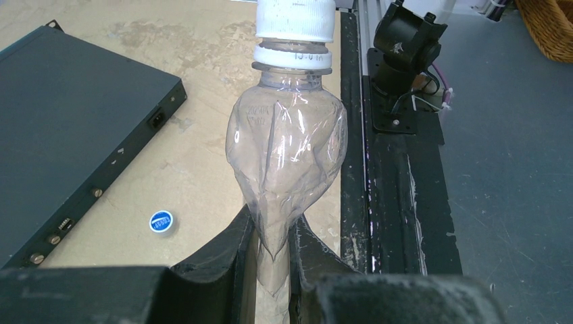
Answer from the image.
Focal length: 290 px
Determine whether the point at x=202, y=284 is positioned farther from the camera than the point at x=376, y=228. No
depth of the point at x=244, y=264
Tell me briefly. Looks like 0.082 metres.
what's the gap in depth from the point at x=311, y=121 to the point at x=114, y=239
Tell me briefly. I'd say 0.253 metres.
